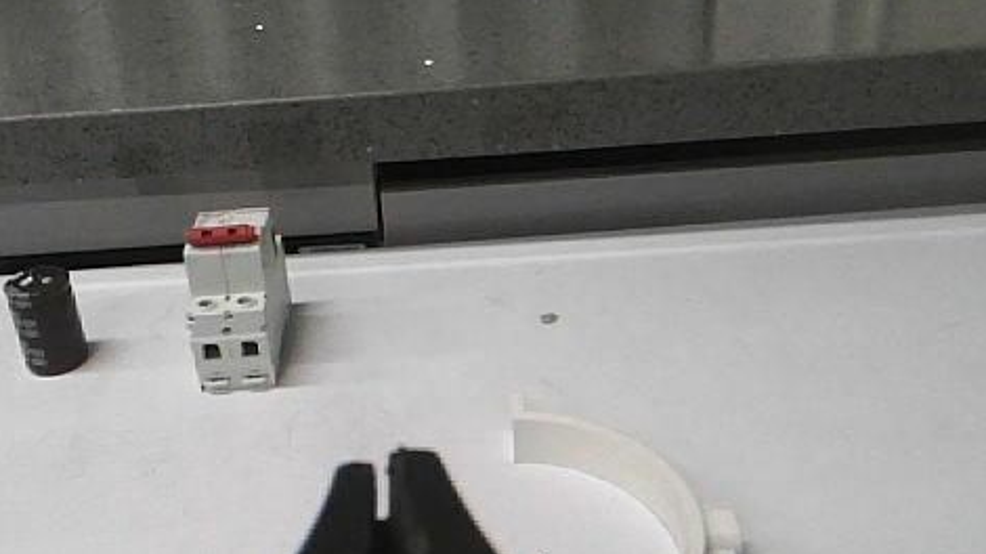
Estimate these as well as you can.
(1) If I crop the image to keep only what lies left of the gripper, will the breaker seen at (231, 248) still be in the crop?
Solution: Yes.
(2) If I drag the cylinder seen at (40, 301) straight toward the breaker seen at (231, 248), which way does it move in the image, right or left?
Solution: Right.
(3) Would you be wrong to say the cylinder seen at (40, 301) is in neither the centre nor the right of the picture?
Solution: No.
